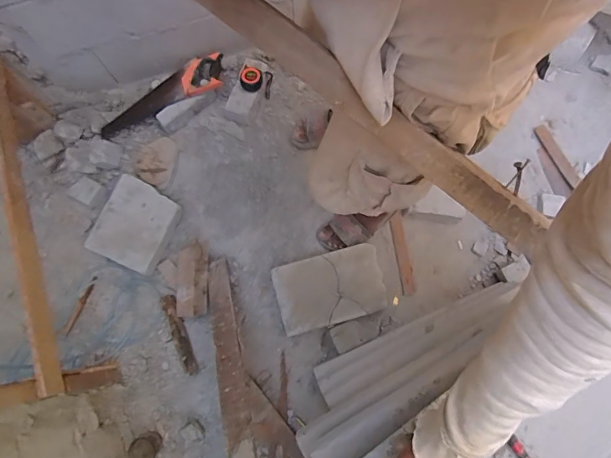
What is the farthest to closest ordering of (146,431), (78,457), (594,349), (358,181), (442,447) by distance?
(146,431) > (78,457) > (358,181) > (442,447) > (594,349)

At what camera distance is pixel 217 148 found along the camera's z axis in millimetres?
1417

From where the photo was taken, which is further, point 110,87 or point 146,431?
point 110,87

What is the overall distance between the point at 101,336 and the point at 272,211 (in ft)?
2.038

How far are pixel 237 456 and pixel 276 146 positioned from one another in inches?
36.82

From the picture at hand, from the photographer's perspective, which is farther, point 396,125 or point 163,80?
point 163,80

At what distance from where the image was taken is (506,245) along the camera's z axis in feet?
4.203

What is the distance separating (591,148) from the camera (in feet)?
4.445

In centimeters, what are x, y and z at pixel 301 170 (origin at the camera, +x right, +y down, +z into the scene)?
(-1.3, -19.2, 139.9)

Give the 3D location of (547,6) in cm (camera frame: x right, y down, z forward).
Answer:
(18.2, -16.7, 32.1)

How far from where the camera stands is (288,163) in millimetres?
1399

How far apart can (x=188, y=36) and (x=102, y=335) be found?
3.079 ft

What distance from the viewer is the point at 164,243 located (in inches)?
50.82

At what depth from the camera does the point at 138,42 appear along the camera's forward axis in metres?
1.287

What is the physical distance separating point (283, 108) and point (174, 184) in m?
0.444

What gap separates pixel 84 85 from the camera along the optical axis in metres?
1.363

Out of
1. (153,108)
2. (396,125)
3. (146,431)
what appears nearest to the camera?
(396,125)

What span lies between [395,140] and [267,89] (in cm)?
102.7

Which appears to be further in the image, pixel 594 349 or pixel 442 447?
pixel 442 447

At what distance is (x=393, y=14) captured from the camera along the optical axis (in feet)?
1.267

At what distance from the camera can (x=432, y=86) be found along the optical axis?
43.7cm

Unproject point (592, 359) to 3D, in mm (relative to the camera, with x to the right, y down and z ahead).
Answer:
(212, 96, 313)

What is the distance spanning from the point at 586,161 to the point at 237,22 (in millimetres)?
1305
